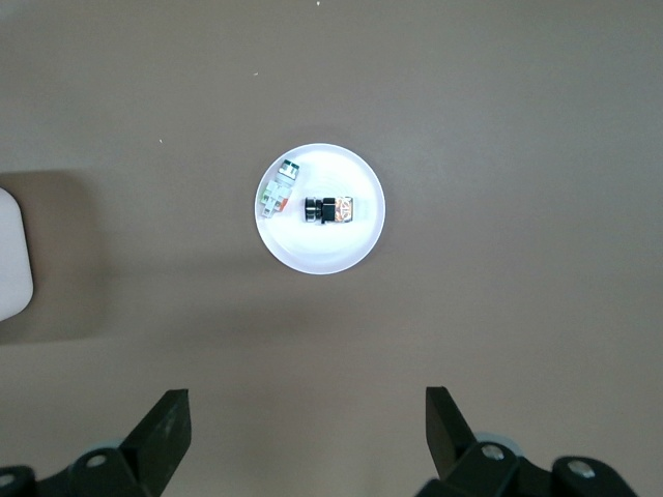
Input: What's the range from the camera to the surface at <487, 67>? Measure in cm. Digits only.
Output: 55.8
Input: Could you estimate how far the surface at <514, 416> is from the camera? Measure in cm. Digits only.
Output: 61.3
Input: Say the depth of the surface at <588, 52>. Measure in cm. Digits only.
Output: 55.2
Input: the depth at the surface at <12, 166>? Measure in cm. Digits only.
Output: 58.7
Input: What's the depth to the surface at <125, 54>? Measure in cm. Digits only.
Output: 56.6
